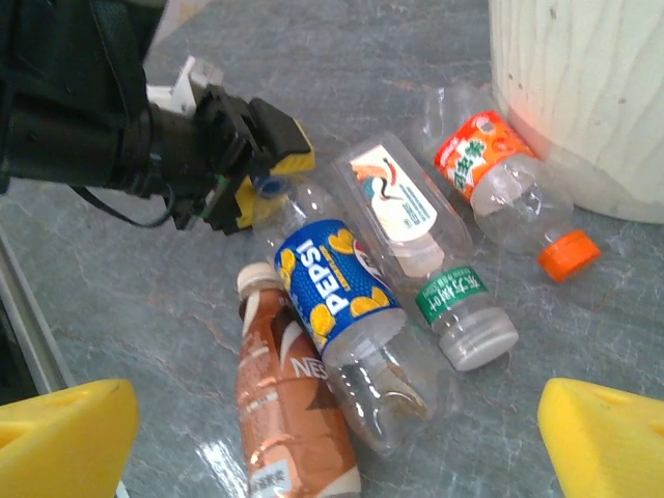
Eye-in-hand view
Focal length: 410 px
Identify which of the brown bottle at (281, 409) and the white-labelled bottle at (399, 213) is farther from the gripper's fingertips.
white-labelled bottle
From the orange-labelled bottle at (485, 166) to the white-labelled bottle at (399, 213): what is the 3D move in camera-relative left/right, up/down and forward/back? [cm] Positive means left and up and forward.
(5.2, -2.9, 0.0)
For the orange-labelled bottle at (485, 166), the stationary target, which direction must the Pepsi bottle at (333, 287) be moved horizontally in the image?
right
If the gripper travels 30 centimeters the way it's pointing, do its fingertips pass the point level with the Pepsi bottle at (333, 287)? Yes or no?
yes
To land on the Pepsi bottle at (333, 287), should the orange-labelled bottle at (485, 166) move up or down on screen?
down
